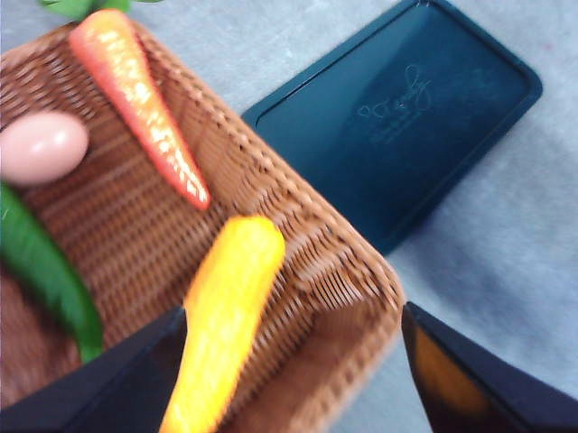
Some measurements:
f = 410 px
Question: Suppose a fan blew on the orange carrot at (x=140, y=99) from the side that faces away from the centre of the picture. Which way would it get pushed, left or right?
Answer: right

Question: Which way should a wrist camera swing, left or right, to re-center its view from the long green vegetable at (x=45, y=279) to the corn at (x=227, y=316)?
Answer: right

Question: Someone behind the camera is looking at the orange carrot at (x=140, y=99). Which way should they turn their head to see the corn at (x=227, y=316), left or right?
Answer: right

